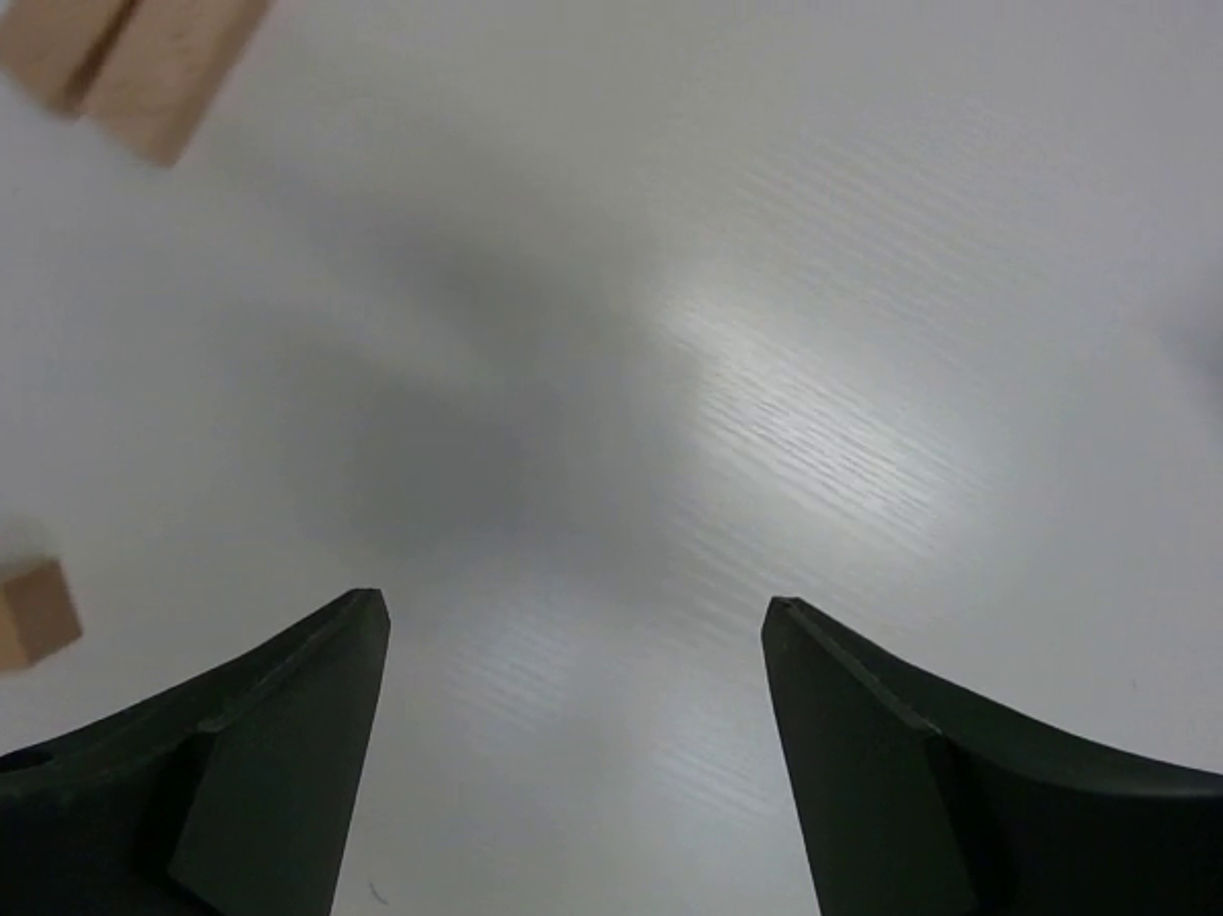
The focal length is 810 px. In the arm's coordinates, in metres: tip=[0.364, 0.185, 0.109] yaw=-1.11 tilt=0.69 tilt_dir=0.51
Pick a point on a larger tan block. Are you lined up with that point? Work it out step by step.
Larger tan block: at (7, 618)
Where the gripper would land if lowered vertically: (586, 505)
Error right in the picture ≈ -0.190 m
Error up in the picture ≈ -0.033 m
Picture right, in the arm's axes = (cos(yaw), sin(yaw)) = (cos(-1.11), sin(-1.11)) = (0.445, -0.896)
Picture up, in the arm's axes = (-sin(yaw), cos(yaw)) = (0.896, 0.445)
Move = error right × picture right + error up × picture up = -0.190 × (0.445, -0.896) + (-0.033) × (0.896, 0.445) = (-0.114, 0.156) m
Target = tip + move = (0.364, 0.185) + (-0.114, 0.156) = (0.250, 0.341) m
Distance to move = √((-0.114)² + 0.156²) = 0.193 m
Lined up (within 0.02 m)? 0.193 ≥ 0.02, so no
